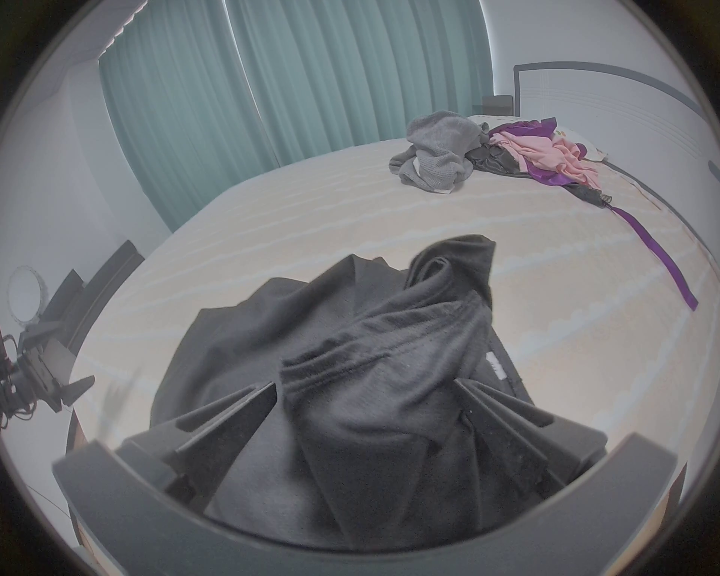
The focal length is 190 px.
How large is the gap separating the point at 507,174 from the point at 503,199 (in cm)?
14.6

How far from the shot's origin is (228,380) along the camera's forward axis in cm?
11.2

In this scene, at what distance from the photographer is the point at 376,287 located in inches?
5.72

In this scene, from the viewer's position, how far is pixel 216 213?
1.976ft

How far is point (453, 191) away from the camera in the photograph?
281 mm

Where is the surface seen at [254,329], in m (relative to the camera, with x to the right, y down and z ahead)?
(-0.073, 0.029, 0.124)

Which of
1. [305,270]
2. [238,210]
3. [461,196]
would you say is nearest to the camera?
[305,270]

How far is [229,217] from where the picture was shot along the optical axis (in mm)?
479

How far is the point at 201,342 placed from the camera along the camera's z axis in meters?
0.150

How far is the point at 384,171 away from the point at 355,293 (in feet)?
1.331

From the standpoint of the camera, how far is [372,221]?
254mm

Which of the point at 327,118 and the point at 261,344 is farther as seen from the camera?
the point at 327,118

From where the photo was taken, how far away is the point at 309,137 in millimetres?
1181

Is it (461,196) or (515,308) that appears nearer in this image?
(515,308)

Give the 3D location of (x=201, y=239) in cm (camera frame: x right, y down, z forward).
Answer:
(-42.0, -13.0, 41.9)

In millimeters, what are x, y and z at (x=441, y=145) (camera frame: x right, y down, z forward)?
(136, -236, 261)

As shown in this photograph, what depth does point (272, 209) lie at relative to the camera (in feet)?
1.322

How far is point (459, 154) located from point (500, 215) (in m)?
0.174

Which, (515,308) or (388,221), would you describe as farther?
(388,221)

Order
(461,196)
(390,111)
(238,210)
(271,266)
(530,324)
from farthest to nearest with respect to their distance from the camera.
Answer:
(390,111) → (238,210) → (461,196) → (271,266) → (530,324)

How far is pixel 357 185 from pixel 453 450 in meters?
0.436

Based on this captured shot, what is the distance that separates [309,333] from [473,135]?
0.467 metres

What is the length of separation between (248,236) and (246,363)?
285 mm
